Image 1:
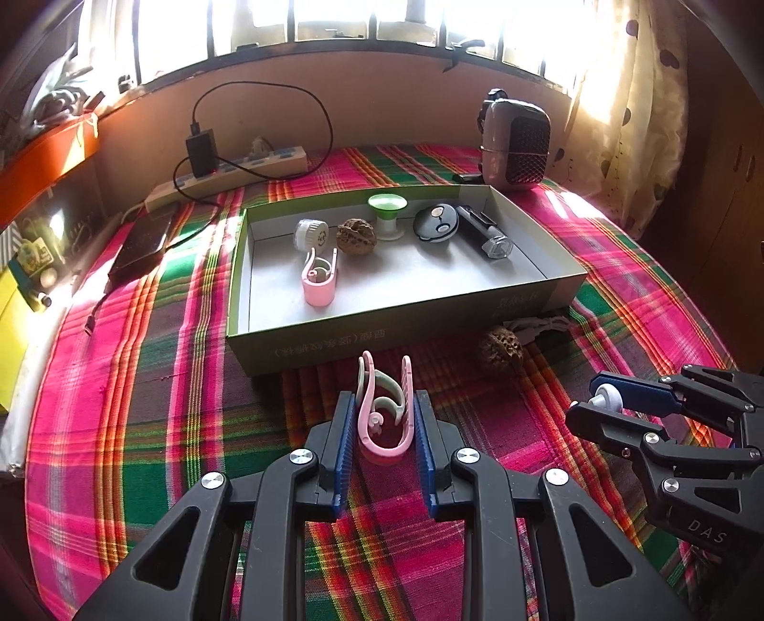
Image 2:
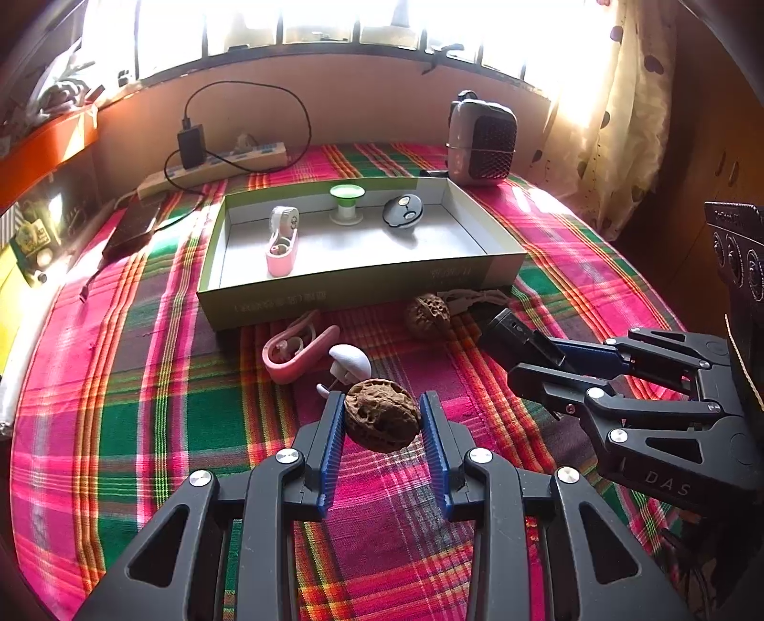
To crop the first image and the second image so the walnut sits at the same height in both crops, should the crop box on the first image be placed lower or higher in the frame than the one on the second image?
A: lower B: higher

B: higher

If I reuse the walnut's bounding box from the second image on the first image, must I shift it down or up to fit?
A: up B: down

A: up

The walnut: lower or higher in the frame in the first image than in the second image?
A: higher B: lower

A: higher

